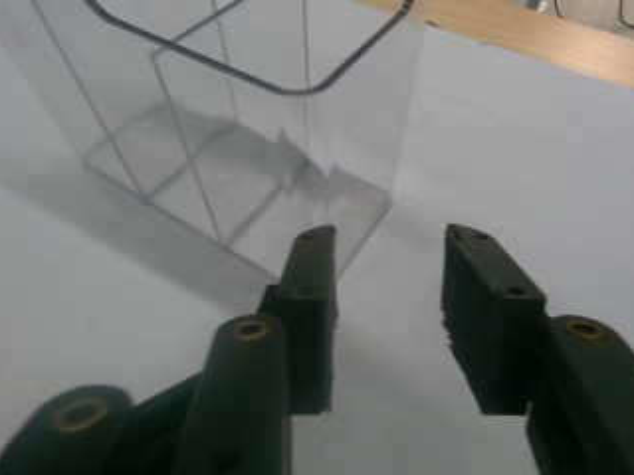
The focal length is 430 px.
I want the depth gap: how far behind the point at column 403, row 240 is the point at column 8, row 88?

Something like 58 mm.

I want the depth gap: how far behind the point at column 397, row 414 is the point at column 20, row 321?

Something like 23 mm.

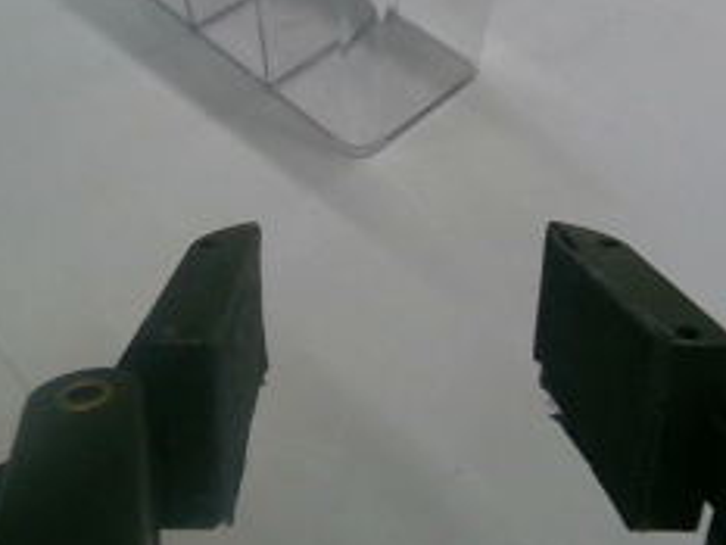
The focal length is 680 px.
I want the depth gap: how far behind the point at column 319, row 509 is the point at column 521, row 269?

Something like 34 mm.

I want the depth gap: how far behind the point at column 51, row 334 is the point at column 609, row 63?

Something like 58 mm.

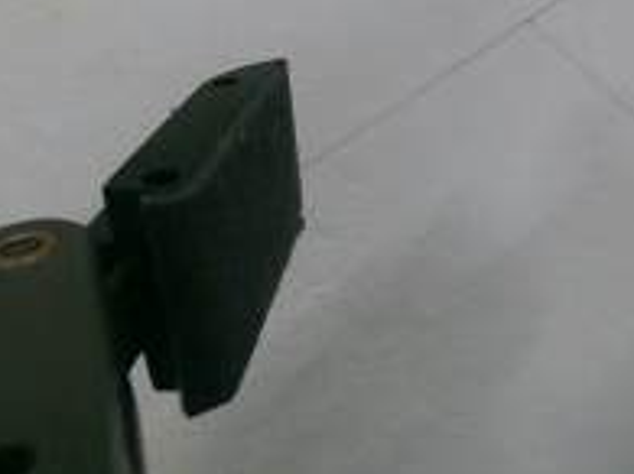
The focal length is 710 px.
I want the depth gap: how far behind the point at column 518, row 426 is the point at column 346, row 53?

Something like 37 mm.

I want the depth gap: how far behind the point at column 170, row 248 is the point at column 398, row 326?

Something like 47 mm.

